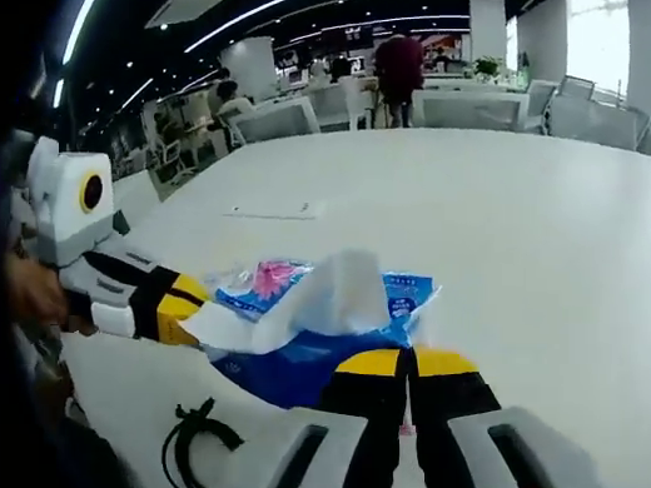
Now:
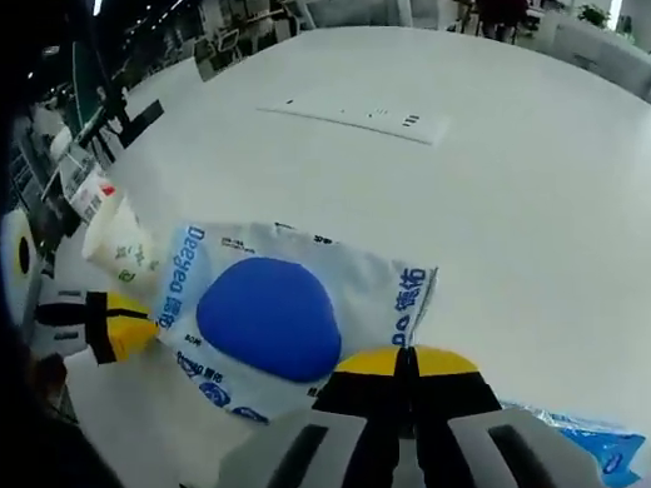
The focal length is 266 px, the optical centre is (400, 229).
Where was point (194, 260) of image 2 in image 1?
hidden
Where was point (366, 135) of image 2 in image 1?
[277, 222]
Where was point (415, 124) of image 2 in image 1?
[306, 208]
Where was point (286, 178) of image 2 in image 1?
[236, 251]
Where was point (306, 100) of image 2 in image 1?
[243, 206]
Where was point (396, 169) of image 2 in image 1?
[292, 236]
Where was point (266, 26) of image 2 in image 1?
[203, 136]
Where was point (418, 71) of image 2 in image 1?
[313, 173]
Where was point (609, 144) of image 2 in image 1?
[443, 181]
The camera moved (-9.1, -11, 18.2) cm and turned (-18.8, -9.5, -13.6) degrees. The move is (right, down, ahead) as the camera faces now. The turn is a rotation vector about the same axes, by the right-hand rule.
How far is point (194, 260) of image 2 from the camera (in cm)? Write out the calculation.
In image 1: hidden, so can't triangulate
Depth: about 17.1 cm
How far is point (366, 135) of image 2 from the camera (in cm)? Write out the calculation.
In image 1: (277, 222)
Lens distortion: too large to triangulate
Depth: about 28.6 cm
